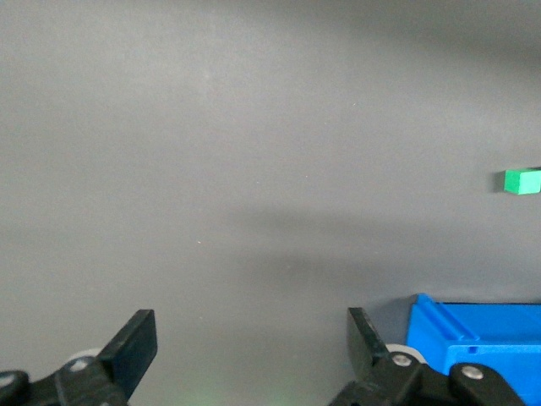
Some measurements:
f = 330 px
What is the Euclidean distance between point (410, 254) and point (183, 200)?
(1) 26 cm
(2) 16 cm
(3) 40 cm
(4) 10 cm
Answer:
3
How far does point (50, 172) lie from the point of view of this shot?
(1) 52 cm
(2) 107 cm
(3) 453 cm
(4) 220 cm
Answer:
1
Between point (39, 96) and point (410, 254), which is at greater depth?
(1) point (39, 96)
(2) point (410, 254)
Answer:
2
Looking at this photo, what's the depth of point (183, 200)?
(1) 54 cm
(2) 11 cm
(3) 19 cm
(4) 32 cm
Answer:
1
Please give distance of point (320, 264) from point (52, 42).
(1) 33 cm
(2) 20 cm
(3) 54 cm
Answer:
3
